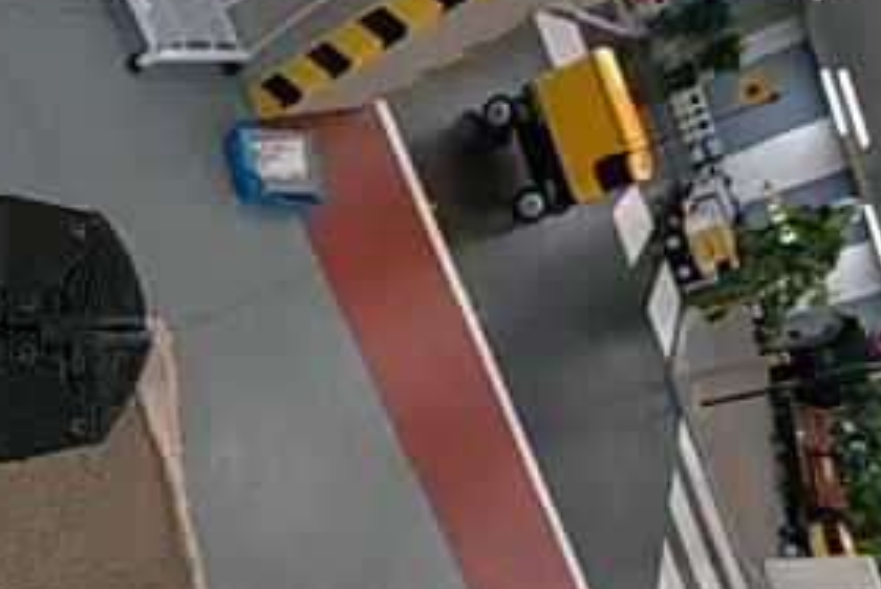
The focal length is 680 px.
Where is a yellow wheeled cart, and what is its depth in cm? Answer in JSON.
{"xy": [571, 118], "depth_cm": 358.9}
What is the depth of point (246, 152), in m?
1.890
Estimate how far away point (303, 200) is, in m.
2.022
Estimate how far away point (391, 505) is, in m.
2.098
